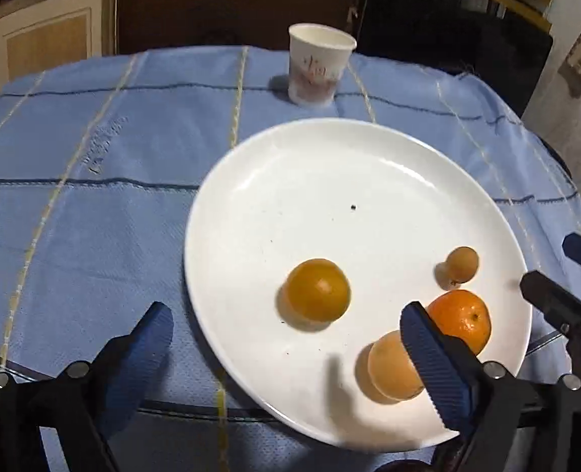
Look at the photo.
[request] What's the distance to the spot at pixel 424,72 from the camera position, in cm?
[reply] About 45.1 cm from the camera.
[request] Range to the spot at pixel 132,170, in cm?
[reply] 23.7 cm, roughly.
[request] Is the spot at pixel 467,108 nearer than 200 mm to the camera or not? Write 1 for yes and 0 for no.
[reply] 0
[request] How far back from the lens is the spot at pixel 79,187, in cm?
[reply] 21.7 cm or so.
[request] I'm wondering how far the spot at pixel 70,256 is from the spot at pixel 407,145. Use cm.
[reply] About 29.3 cm apart.
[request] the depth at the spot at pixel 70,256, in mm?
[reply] I'd estimate 183 mm.
